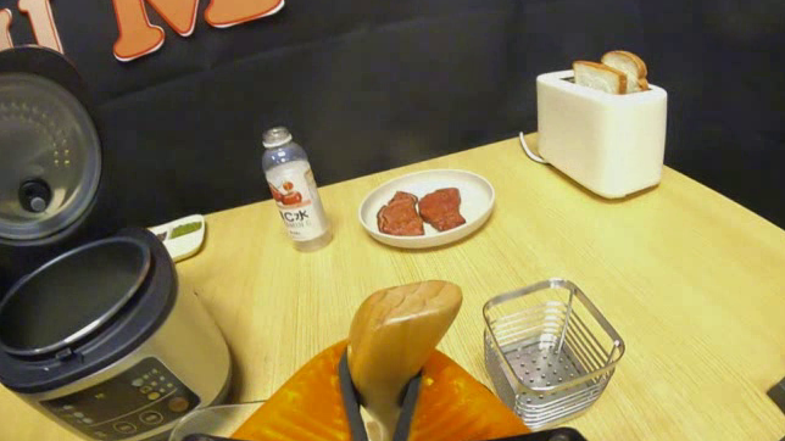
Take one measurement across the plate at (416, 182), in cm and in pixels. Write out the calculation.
True span ≈ 20.8 cm
Edge pixels: (359, 217), (494, 200)
Span in pixels = sqrt((494 - 359)^2 + (217 - 200)^2) = 136 px
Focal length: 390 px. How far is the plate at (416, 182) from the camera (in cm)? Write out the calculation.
Depth = focal length * true span / span in pixels = 390 * 20.8 / 136 = 59.6 cm
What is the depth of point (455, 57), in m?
0.738
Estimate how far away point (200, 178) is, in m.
0.774
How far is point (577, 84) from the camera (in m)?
0.481
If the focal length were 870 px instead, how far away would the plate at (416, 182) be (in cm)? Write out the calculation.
Depth = focal length * true span / span in pixels = 870 * 20.8 / 136 = 133.1 cm
